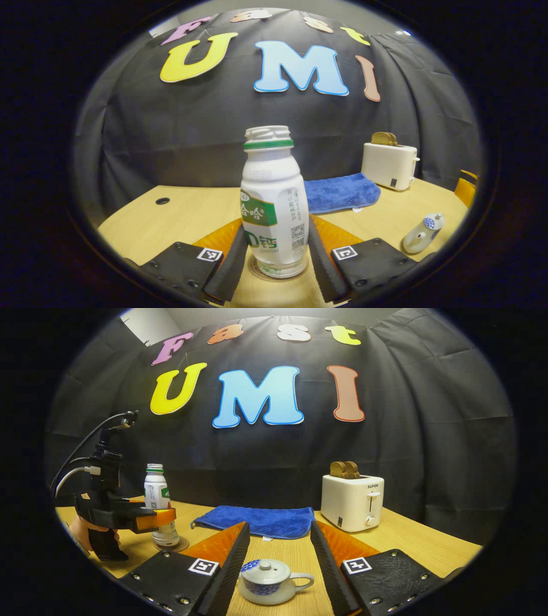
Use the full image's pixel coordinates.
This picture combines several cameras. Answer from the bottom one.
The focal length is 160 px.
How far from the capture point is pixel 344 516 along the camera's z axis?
1.124 ft

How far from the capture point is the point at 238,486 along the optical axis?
1.912 ft

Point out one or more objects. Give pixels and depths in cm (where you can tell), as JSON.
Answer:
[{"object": "wooden table", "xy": [415, 536]}, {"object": "teapot", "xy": [270, 581]}, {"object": "white toaster", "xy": [352, 502], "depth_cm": 32.9}, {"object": "blue towel", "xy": [255, 520], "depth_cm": 41.3}, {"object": "coaster", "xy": [177, 548], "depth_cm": 25.1}, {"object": "bottle", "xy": [160, 504], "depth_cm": 23.9}]

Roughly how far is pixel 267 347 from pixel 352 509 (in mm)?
860

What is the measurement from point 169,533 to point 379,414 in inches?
33.82

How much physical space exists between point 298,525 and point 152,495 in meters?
0.351

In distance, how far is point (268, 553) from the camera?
28.2cm

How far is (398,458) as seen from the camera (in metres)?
0.483

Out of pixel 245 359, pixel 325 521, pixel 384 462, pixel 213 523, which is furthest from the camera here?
pixel 245 359

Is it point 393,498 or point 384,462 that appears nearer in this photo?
point 393,498

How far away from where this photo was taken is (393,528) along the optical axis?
0.945 feet

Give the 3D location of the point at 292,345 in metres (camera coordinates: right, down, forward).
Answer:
(0.088, -0.670, 0.585)

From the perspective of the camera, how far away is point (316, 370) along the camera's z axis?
57.5cm

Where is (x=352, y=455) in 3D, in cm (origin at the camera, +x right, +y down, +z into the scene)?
(30.5, -2.6, 56.1)

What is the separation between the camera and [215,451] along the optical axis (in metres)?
0.587

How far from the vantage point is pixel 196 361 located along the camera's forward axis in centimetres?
60.1

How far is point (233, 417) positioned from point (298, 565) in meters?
0.584

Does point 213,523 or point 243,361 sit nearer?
point 213,523
